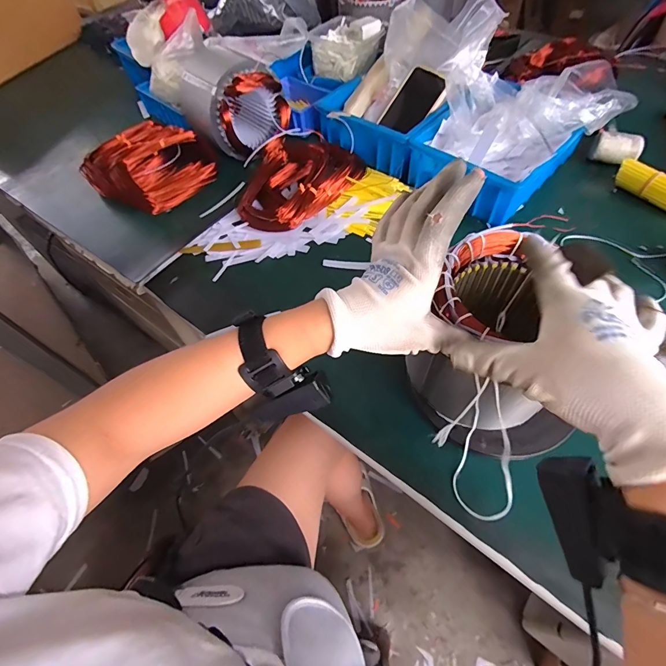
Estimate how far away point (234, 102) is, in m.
0.606
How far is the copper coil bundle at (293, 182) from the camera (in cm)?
63.9
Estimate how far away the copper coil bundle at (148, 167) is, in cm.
68.1
